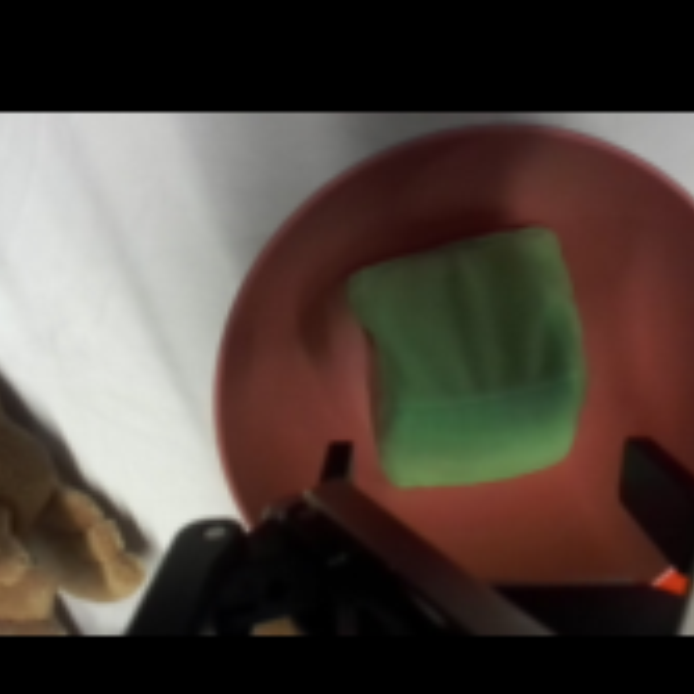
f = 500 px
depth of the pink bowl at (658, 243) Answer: 15.7 cm.
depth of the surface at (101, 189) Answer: 20.6 cm.
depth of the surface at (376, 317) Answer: 17.4 cm.
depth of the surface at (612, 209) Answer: 15.8 cm.
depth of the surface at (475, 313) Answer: 16.2 cm.
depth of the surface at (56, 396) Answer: 22.6 cm.
